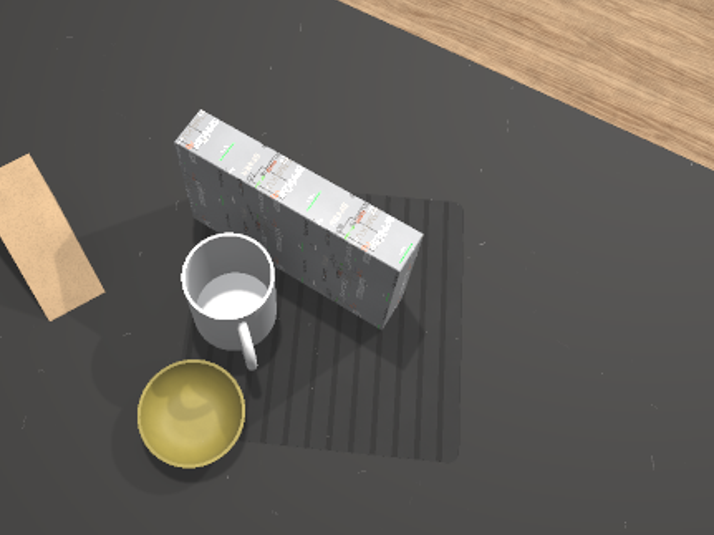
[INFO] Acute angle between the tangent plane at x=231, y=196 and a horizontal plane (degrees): 90
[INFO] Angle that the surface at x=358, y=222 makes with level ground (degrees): 0
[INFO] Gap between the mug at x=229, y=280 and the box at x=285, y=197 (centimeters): 2.0
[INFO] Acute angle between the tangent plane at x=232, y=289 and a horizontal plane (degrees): 0
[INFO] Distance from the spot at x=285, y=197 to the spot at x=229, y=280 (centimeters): 17.7
